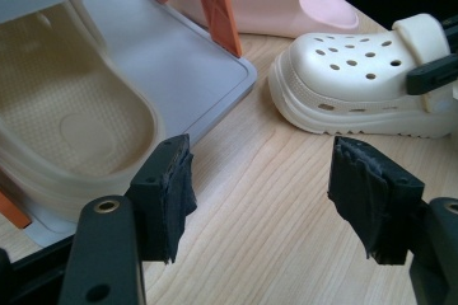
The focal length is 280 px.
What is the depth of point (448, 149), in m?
0.34
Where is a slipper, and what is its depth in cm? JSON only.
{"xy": [337, 74], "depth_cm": 24.1}
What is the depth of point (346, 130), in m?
0.29
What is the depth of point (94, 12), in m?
0.28
